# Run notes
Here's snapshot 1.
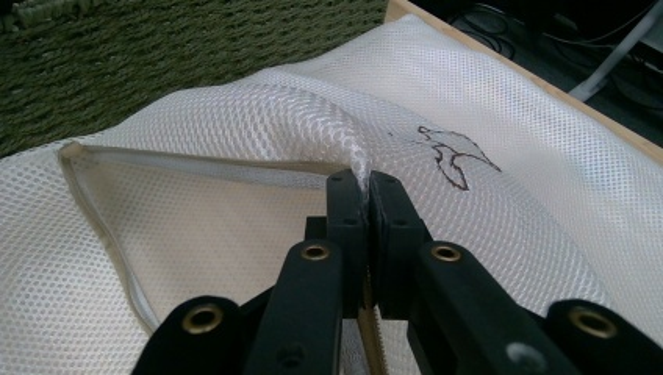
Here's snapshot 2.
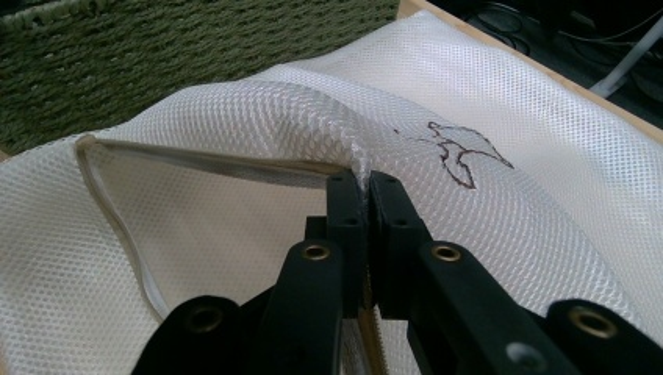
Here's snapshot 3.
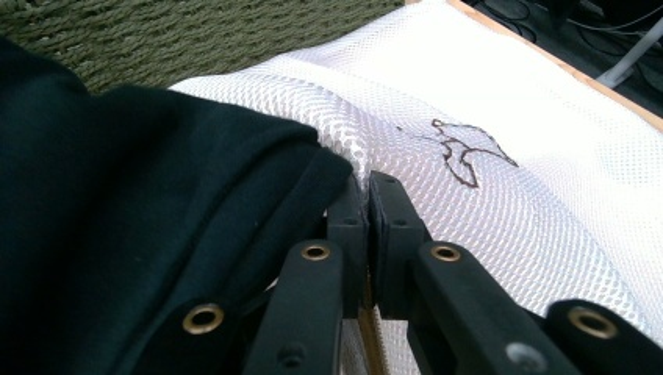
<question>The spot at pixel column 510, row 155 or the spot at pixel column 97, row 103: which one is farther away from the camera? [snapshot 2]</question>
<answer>The spot at pixel column 510, row 155 is further away.</answer>
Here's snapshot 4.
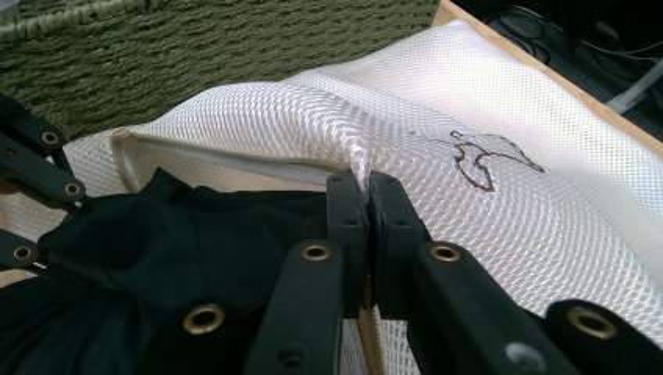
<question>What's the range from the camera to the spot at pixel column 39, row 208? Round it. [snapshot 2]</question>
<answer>Roughly 0.20 m from the viewpoint.</answer>
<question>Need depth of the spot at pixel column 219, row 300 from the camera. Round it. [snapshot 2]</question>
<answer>Around 0.06 m.</answer>
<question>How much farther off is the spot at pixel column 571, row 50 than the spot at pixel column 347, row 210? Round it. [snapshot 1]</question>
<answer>Around 1.51 m deeper.</answer>
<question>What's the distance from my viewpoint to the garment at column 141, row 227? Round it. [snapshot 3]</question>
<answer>Estimated at 0.09 m.</answer>
